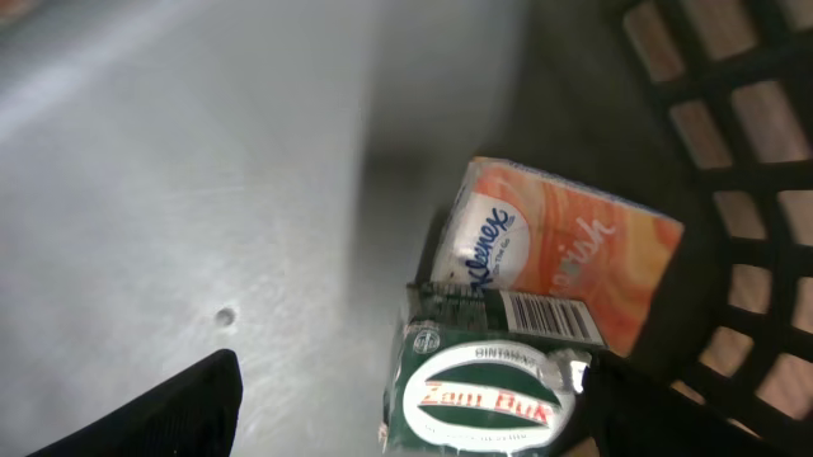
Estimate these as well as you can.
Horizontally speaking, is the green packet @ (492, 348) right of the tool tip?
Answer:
Yes.
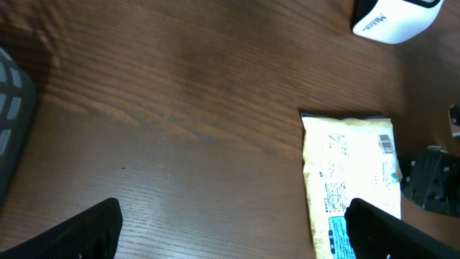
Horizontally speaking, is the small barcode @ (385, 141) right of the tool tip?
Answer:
Yes.
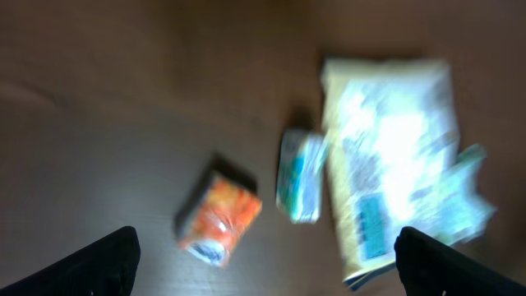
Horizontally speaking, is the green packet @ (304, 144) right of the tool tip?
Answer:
Yes.
